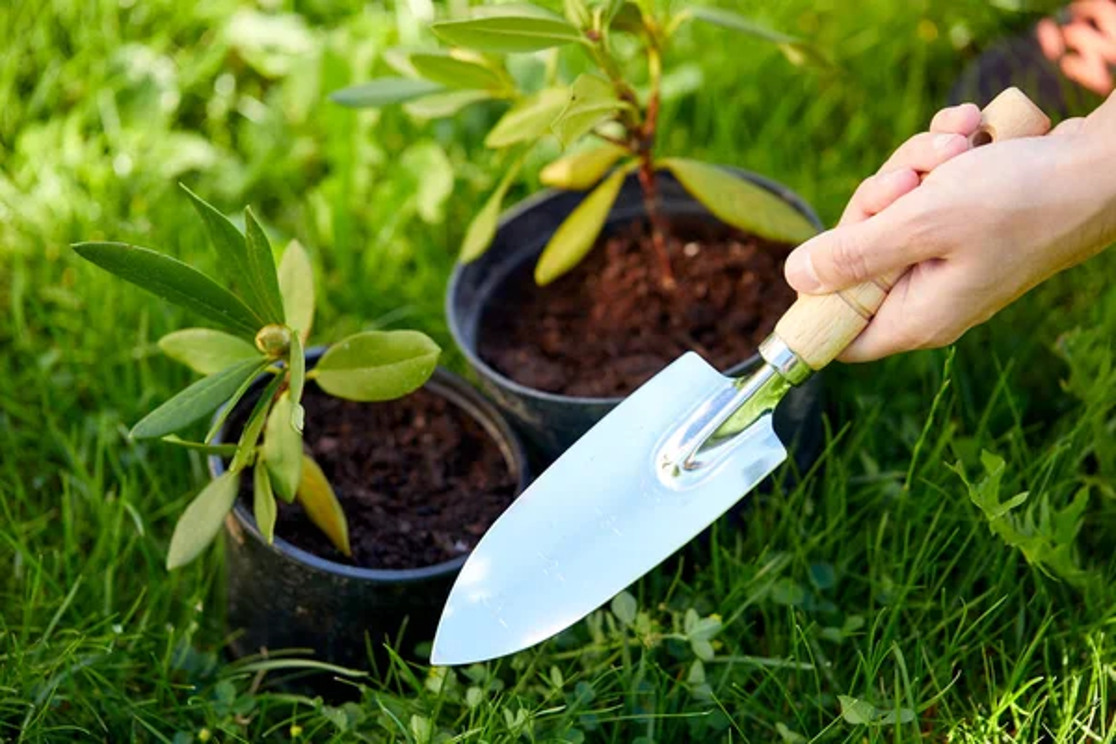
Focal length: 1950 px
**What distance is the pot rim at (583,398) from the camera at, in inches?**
The camera is 31.0 inches from the pot rim at (583,398).

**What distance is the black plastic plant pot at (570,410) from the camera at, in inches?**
The camera is 30.9 inches from the black plastic plant pot at (570,410).

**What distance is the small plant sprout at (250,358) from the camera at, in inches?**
The camera is 28.9 inches from the small plant sprout at (250,358).

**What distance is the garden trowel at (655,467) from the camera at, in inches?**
The camera is 29.5 inches from the garden trowel at (655,467).

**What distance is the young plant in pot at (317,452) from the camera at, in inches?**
The camera is 32.0 inches from the young plant in pot at (317,452).

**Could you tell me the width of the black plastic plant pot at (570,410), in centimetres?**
Probably around 16.6 centimetres.

